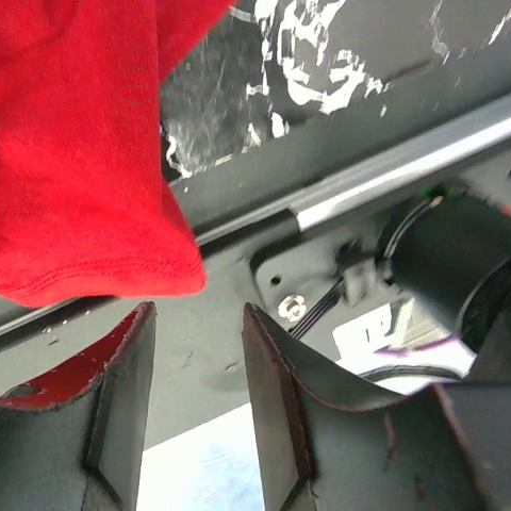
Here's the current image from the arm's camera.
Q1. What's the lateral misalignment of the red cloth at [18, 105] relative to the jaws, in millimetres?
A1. That's 66mm to the left.

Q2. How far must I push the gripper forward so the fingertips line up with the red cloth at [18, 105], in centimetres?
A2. 6.0cm more.

